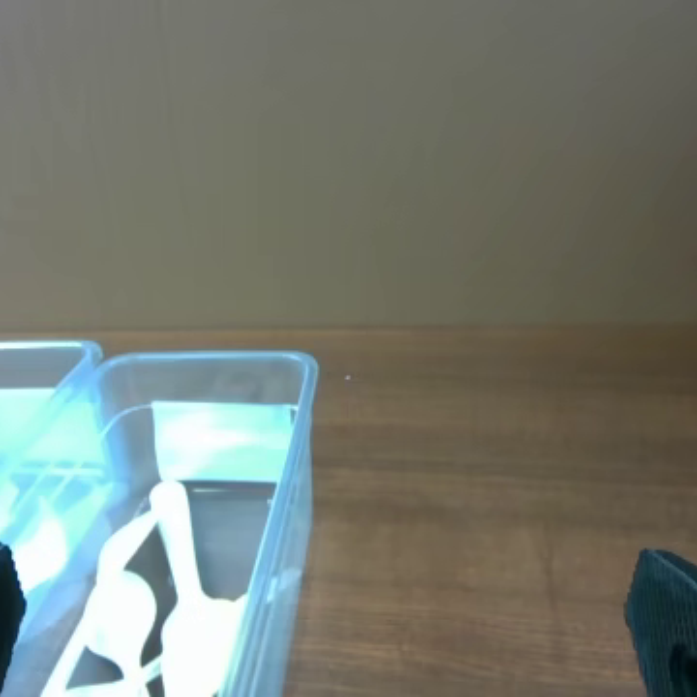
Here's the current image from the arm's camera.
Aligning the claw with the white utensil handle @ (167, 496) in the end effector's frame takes 9.8 centimeters left and 17.5 centimeters down.
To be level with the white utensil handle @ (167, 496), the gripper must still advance 24.3 centimeters.
